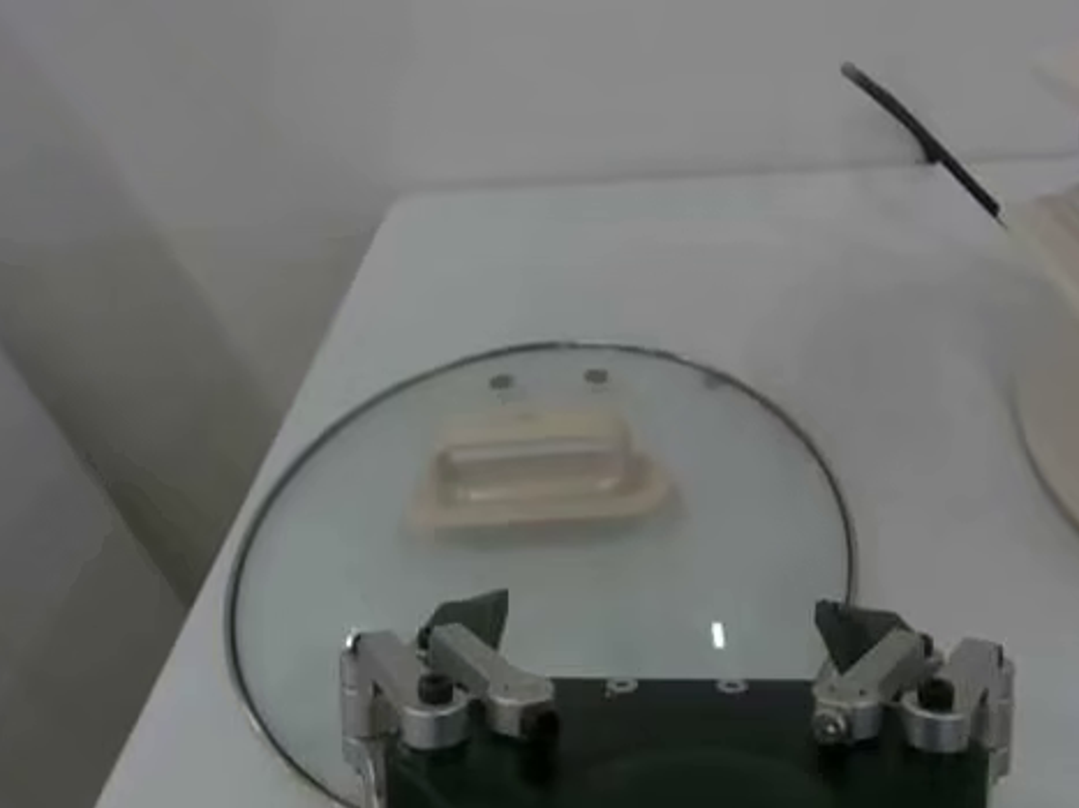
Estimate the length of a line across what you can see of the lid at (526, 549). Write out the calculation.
True size ≈ 28.0 cm
Edges: (226, 635), (824, 465)
Size in the image = √((824 - 226)² + (635 - 465)²) = 622 px
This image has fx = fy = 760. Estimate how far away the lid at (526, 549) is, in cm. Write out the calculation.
Distance from the camera = focal length × true size / size in the image = 760 × 28.0 / 622 = 34.2 cm
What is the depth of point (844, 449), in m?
0.387
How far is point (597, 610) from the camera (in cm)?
31.8
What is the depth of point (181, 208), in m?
0.627
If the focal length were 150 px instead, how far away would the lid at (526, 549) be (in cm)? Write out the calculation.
Distance from the camera = focal length × true size / size in the image = 150 × 28.0 / 622 = 6.8 cm
